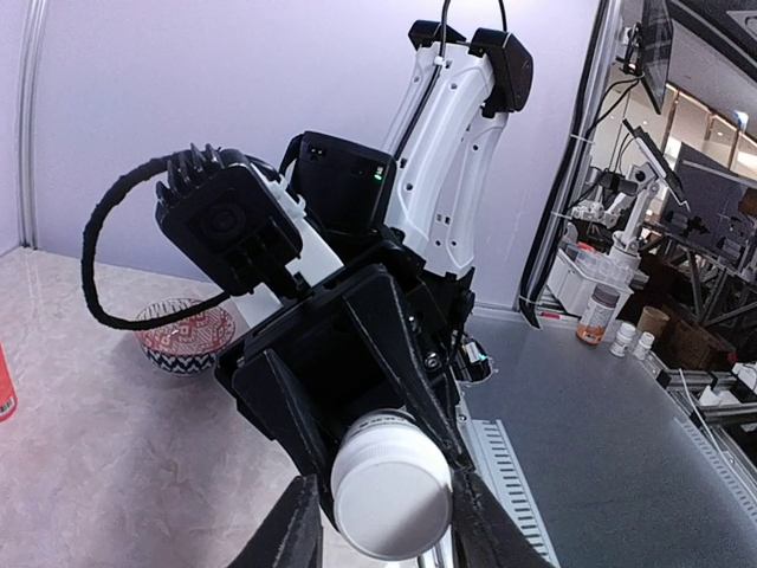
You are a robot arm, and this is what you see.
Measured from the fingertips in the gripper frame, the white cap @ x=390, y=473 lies zero centimetres to the right, one centimetre up and zero centimetres back.
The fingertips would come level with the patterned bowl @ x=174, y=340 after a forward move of thirty-three centimetres.
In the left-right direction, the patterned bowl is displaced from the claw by twenty-five centimetres to the left.
